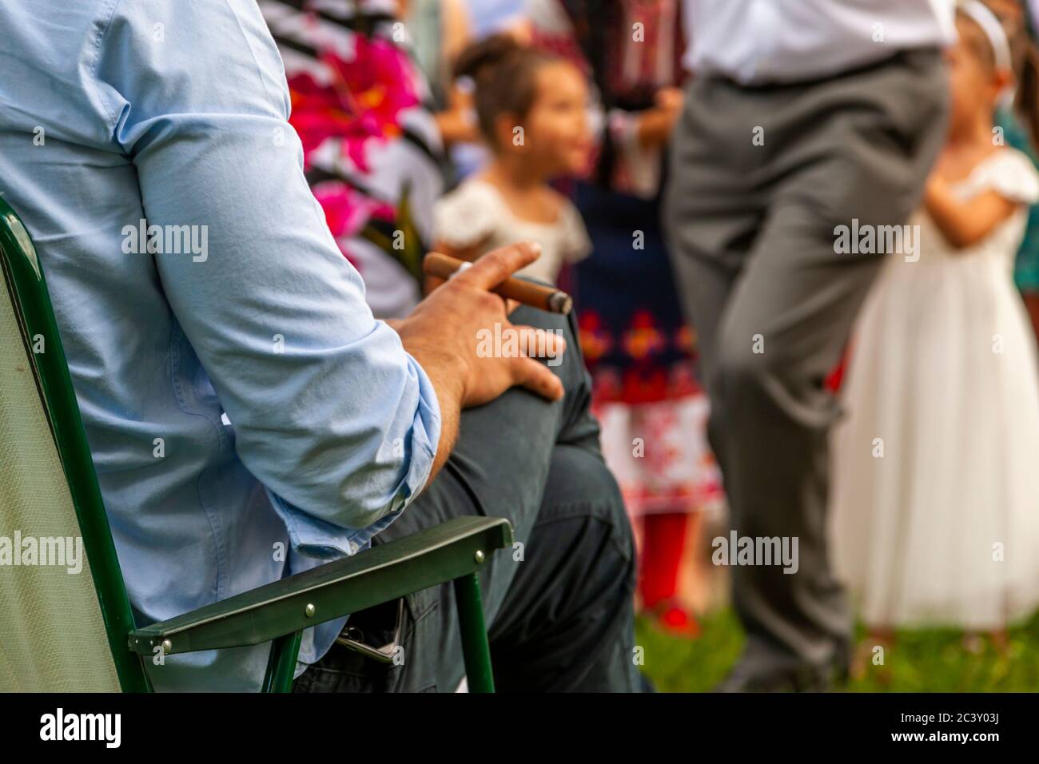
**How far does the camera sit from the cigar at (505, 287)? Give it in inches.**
Around 85.7in.

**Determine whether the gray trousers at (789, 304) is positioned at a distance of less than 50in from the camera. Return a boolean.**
False

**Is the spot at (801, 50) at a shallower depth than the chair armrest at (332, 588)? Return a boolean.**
False

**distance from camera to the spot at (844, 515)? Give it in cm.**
The camera is 372.9cm from the spot at (844, 515).

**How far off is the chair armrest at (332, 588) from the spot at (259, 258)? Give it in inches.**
Around 10.7in, point to point.

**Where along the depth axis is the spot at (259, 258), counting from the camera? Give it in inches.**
Around 72.3in.

